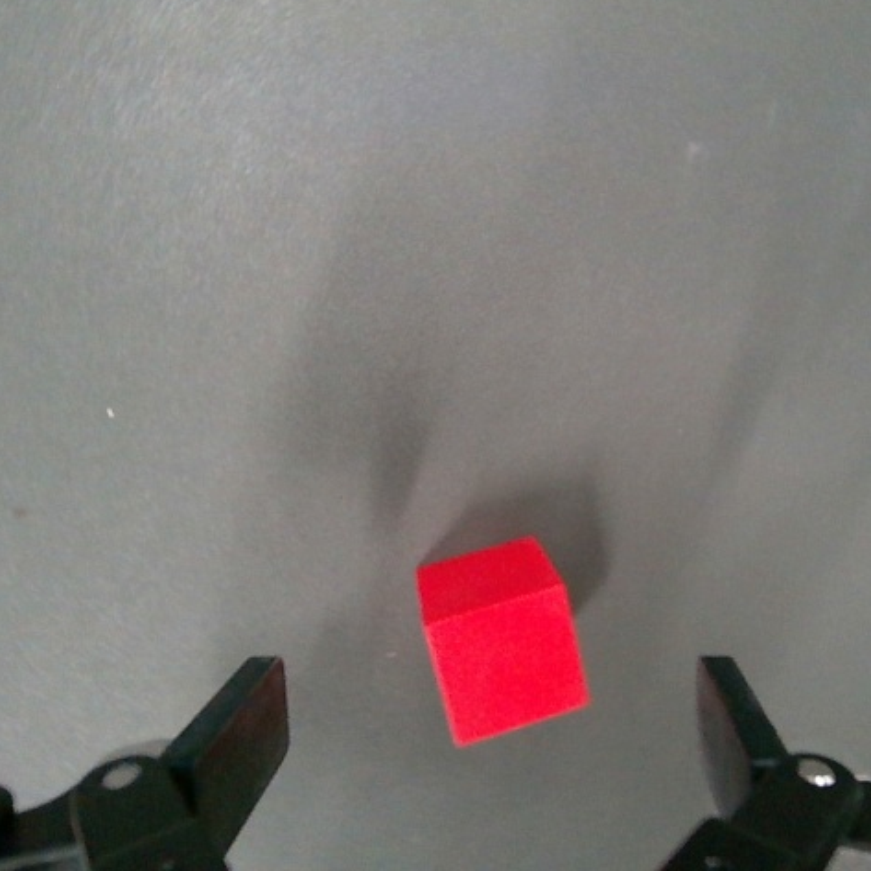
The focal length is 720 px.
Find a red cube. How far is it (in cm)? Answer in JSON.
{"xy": [496, 614], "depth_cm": 16.9}
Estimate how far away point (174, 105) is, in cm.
16.7
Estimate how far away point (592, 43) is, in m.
0.18
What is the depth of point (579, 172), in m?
0.19
